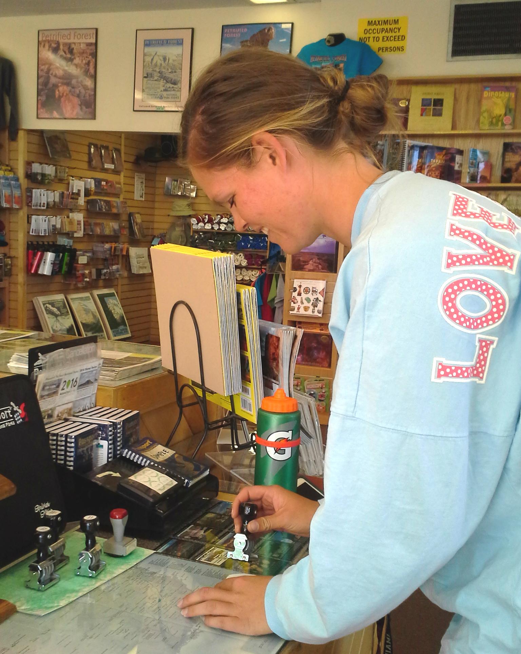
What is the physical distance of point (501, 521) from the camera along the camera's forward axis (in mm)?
816

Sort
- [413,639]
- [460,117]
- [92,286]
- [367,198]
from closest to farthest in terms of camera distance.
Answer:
1. [367,198]
2. [413,639]
3. [460,117]
4. [92,286]

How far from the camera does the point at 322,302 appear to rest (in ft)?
17.6

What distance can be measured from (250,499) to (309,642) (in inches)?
17.4

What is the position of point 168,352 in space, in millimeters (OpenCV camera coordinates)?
(-262, 73, 1740)

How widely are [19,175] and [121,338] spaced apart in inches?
95.0

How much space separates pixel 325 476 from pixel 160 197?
8.45 m

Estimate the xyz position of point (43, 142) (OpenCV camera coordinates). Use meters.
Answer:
(-2.17, -1.85, 6.11)

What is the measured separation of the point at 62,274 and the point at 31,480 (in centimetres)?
572

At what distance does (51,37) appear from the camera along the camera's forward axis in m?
5.46

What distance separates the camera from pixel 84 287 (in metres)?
7.15

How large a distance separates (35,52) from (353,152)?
5.49 metres

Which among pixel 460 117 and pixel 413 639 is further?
pixel 460 117

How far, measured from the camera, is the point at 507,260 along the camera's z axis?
28.4 inches

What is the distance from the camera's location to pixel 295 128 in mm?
976

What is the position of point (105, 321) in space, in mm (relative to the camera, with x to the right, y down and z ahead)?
(-1831, -62, 7234)

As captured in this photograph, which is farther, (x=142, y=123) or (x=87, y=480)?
(x=142, y=123)

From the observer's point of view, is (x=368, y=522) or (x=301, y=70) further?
(x=301, y=70)

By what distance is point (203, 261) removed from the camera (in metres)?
1.43

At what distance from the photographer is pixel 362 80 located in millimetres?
1157

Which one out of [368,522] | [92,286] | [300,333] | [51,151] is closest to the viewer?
[368,522]

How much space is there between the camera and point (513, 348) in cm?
75

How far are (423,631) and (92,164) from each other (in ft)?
19.8
